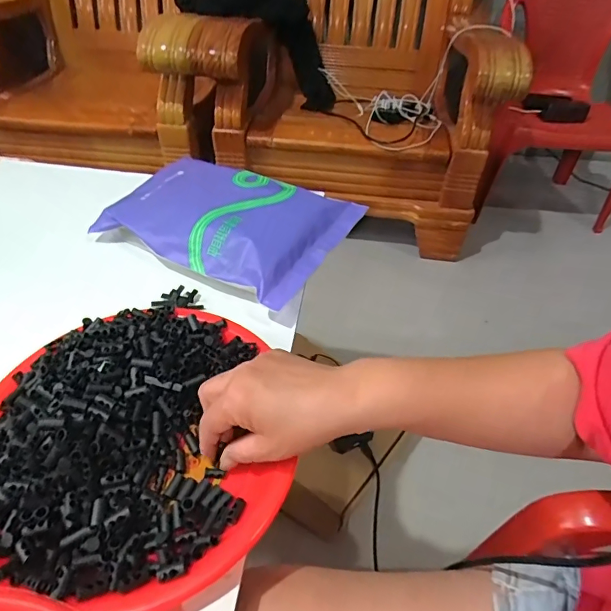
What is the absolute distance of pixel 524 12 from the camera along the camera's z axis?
141.9cm

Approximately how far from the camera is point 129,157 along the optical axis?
4.106ft

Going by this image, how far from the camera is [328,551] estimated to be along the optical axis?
2.558 ft

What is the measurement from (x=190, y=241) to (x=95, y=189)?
0.31 meters

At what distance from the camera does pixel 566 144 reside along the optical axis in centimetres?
129.8

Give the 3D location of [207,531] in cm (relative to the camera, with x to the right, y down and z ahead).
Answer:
(-6.9, 16.0, 31.6)

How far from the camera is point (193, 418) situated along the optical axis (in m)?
0.38

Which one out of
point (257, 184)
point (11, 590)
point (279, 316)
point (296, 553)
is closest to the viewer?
point (11, 590)

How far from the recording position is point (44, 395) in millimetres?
361

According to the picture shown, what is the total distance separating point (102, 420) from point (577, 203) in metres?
1.86

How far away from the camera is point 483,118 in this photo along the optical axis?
1.29 metres

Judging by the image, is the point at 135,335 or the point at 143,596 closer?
the point at 143,596

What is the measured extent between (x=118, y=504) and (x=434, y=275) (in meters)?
1.10

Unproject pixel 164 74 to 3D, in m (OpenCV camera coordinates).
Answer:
(-0.349, -0.569, 1.103)

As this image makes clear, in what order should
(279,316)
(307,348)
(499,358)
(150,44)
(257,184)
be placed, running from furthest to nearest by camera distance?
1. (150,44)
2. (307,348)
3. (257,184)
4. (279,316)
5. (499,358)

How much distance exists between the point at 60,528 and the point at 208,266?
10.91 inches

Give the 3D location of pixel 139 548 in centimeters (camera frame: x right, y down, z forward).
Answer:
(-11.4, 16.6, 30.7)

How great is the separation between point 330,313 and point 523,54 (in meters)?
0.74

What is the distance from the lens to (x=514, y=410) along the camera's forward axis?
1.030 ft

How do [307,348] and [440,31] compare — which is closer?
[307,348]

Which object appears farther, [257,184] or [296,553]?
[296,553]

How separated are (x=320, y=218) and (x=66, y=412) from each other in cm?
33.9

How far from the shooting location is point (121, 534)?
0.31 m
